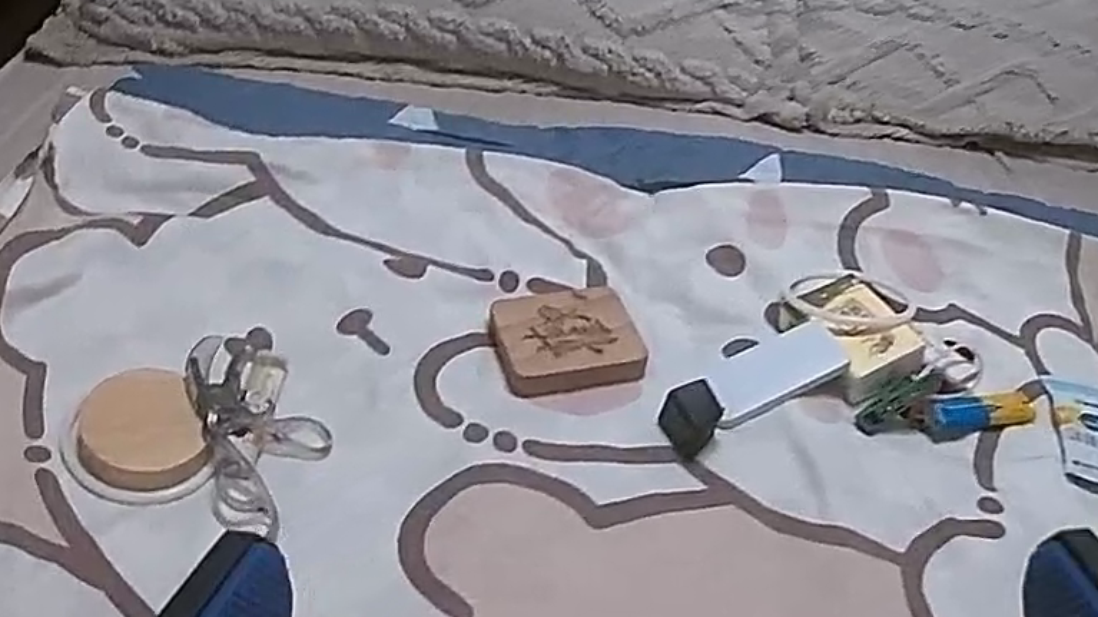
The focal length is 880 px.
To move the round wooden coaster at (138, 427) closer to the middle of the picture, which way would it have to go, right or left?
Right.
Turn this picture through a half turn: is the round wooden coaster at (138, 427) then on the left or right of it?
Right.
